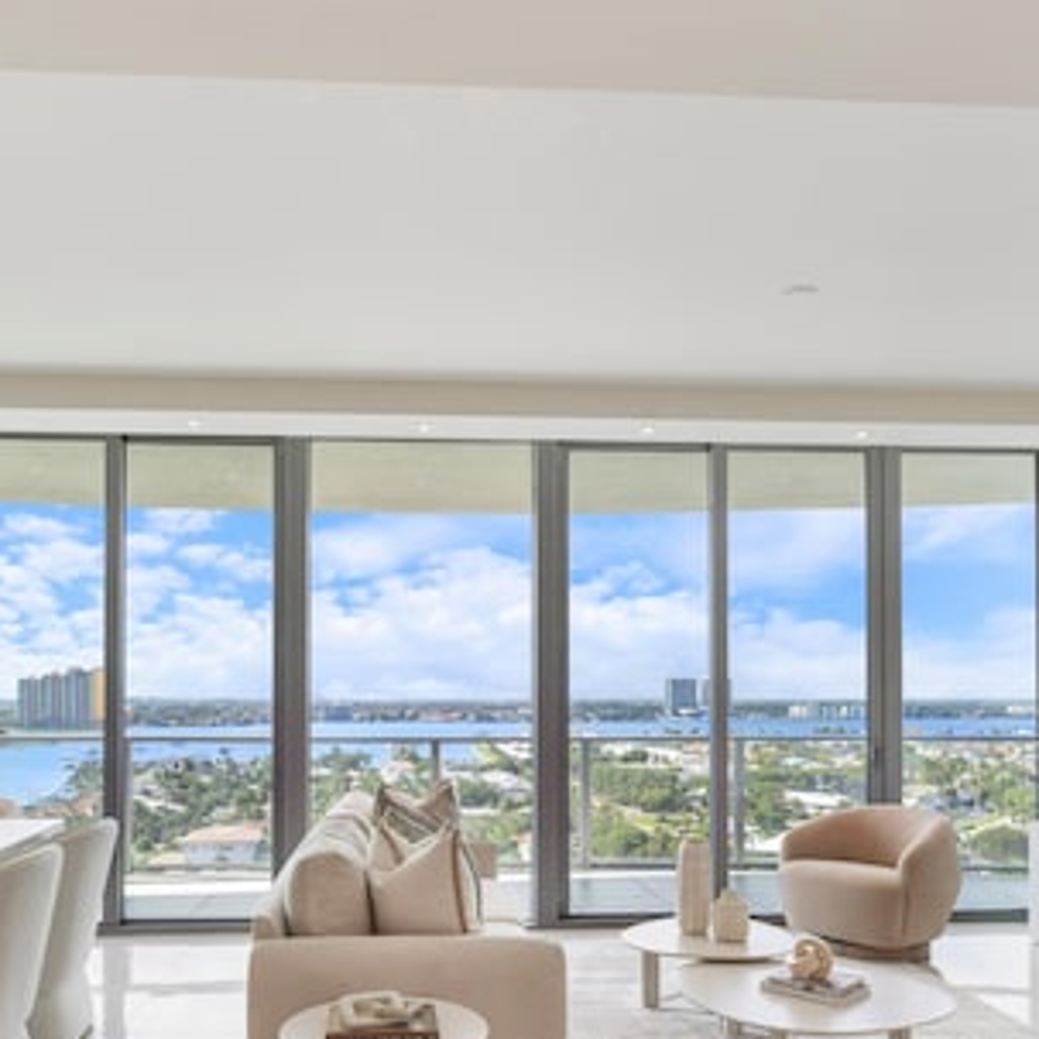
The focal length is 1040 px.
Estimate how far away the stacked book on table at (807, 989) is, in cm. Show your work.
Opposite edges: (759, 983), (868, 992)
Actual span ≈ 34.8 cm
Span in the image = √((868 − 759)² + (992 − 983)²) = 109 px
Depth = focal length × actual span / span in the image = 1040 × 34.8 / 109 = 332.0 cm
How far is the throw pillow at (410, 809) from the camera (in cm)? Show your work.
Opposite edges: (372, 811), (459, 811)
Actual span ≈ 35.0 cm
Span in the image = 459 − 372 = 87 px
Depth = focal length × actual span / span in the image = 1040 × 35.0 / 87 = 418.4 cm
